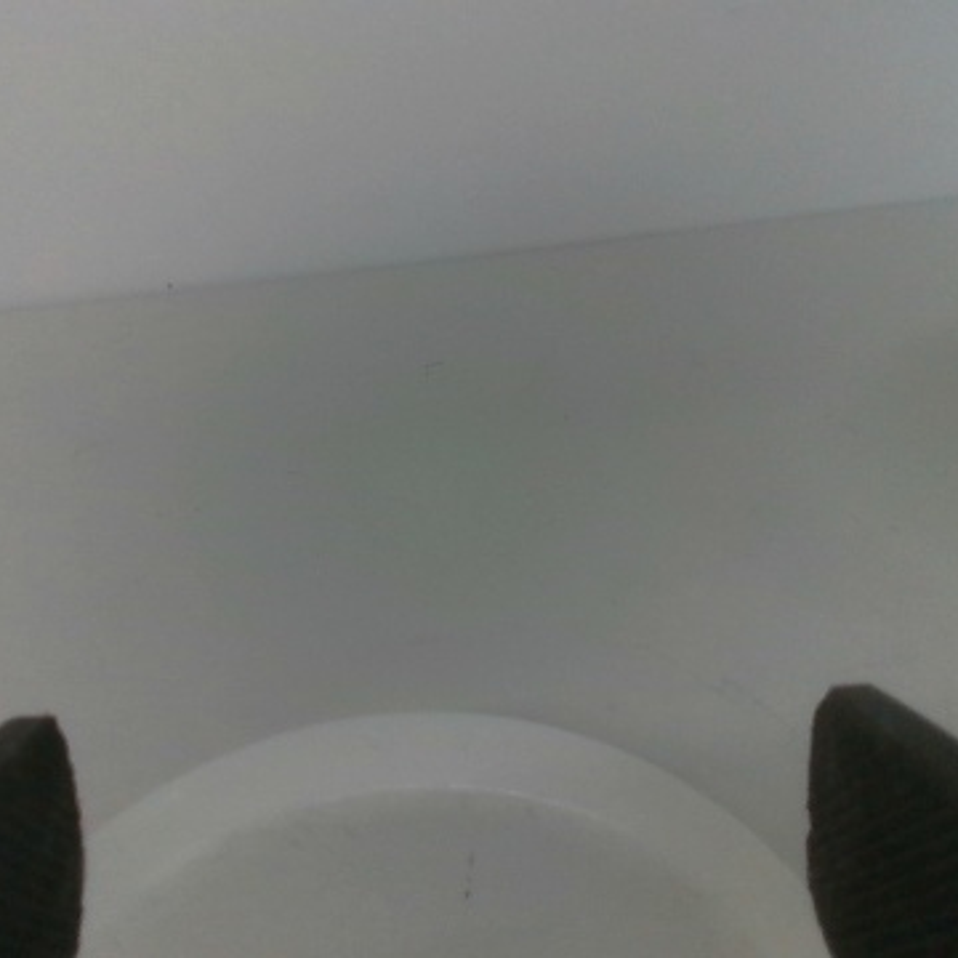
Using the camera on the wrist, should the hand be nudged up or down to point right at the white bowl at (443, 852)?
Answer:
Down
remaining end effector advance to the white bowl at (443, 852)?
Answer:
0.151 metres
